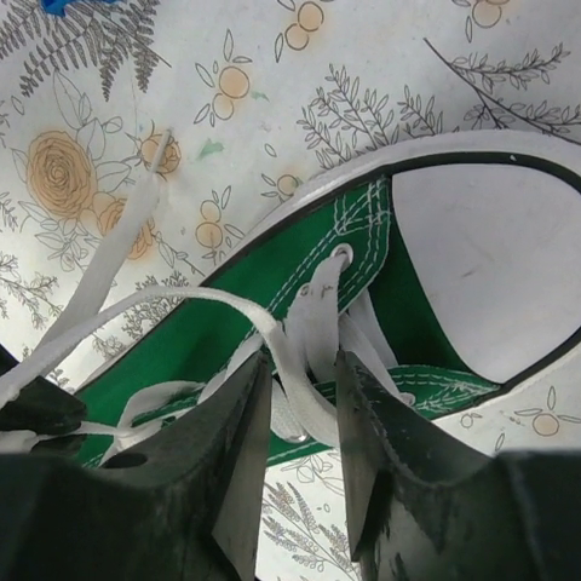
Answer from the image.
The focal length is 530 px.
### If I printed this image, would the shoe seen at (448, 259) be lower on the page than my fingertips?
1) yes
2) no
2

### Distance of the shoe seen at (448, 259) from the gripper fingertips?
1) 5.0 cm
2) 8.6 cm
1

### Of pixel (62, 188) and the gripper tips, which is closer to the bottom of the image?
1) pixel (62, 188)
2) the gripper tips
2

